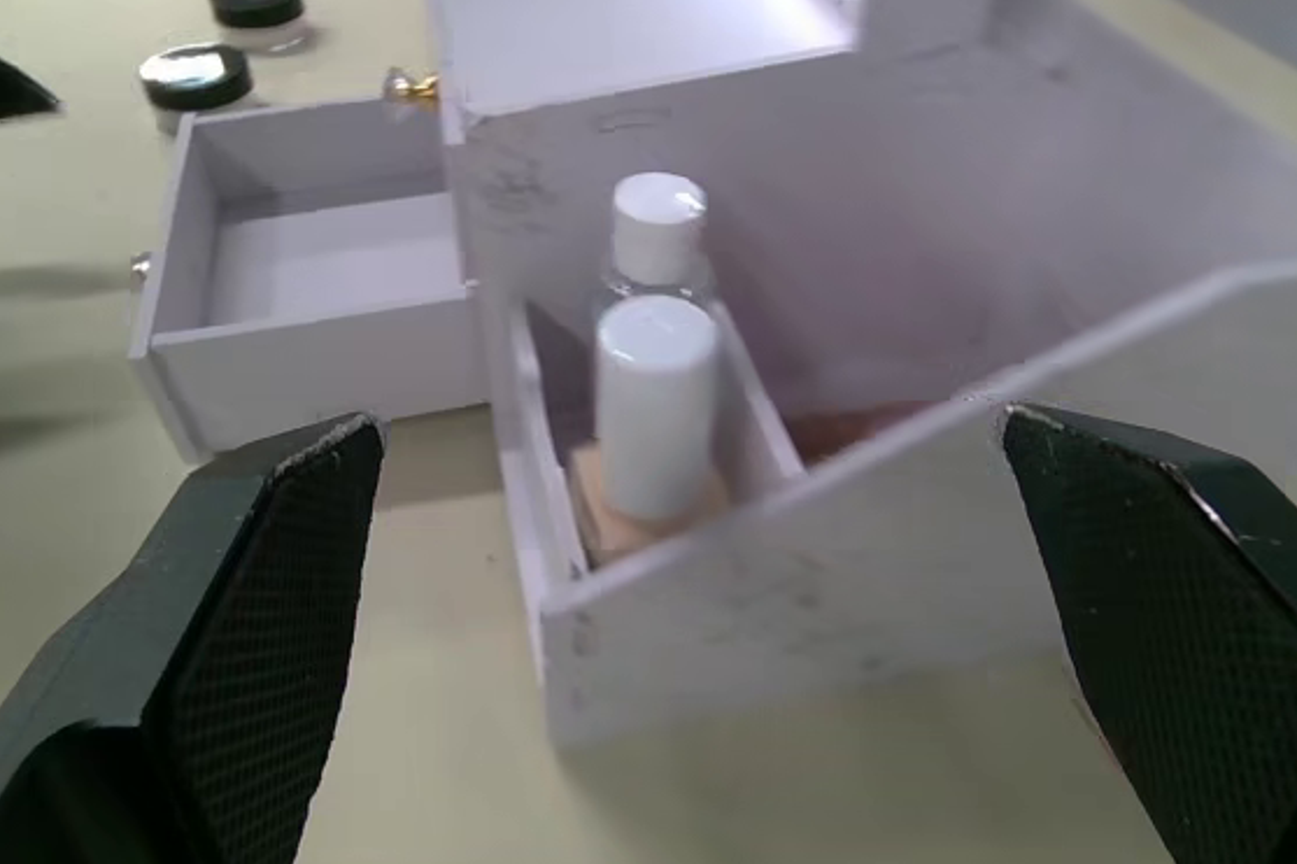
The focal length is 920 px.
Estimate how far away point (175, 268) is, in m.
0.310
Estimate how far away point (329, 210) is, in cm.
38.7
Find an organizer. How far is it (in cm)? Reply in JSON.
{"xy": [948, 129], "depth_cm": 27.2}
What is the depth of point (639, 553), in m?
0.192
